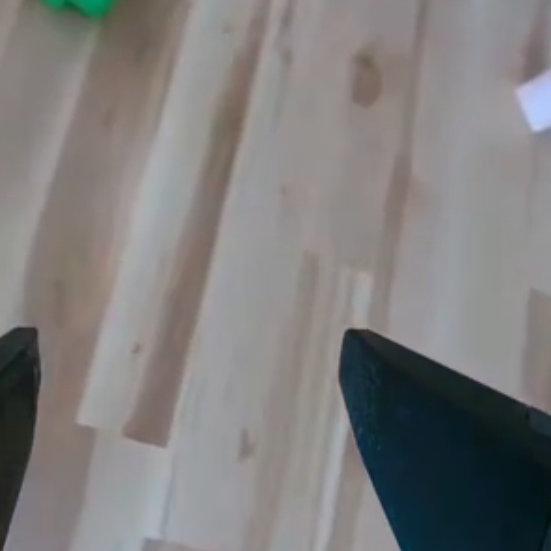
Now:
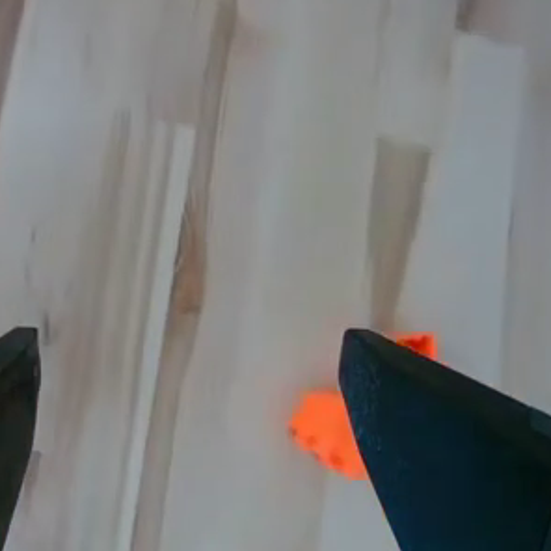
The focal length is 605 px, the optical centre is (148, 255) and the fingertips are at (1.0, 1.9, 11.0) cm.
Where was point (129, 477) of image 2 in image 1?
out of view
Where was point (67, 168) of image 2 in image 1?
[266, 301]
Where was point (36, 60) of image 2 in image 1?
[243, 207]
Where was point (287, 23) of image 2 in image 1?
[453, 183]
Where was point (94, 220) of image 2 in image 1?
[286, 349]
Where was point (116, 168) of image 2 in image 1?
[306, 304]
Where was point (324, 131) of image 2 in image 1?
[484, 281]
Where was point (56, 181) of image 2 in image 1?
[257, 312]
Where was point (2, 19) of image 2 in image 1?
[217, 171]
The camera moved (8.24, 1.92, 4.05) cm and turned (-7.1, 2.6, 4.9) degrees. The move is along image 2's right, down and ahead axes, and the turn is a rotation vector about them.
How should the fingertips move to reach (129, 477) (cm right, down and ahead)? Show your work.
In image 1: out of view, so can't triangulate
Depth ≈ 26.2 cm
Right of the camera = (x − centre x) × depth ÷ focal length = (129 − 148) × 26.2 ÷ 605 = -0.8 cm
Down from the camera = (y − centre y) × depth ÷ focal length = (477 − 255) × 26.2 ÷ 605 = 9.6 cm
From the fingertips = (right, down, depth) − fingertips = (-0.8, 9.6, 26.2) − (1.0, 1.9, 11.0) = (-1.8, 7.7, 15.2) cm
Would the fingertips close on that exact spot? no
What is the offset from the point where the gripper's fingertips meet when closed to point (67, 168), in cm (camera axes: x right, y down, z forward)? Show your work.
In image 1: (266, 301)
Lens distortion: small
With the camera's turn undone = (266, 301) rotated by (7.1, -2.6, -4.9) degrees = (238, 217)
Shift in x = 238 − 67 = 171 px
Pixels from centre = 238 − 148 = 90 px
Depth = (focal length × move right − pixels from centre × move ahead) ÷ shift = (605 × 8.24 − 90 × 4.05) ÷ 171 = (4985.2 − 364.5) ÷ 171 = 4620.7 ÷ 171 = 27.0 cm
Right of the camera = (x − centre x) × depth ÷ focal length = (67 − 148) × 27.0 ÷ 605 = -3.6 cm
Down from the camera = (y − centre y) × depth ÷ focal length = (168 − 255) × 27.0 ÷ 605 = -3.9 cm
From the fingertips = (right, down, depth) − fingertips = (-3.6, -3.9, 27.0) − (1.0, 1.9, 11.0) = (-4.6, -5.8, 16.0) cm
Would the fingertips close on that exact spot? no
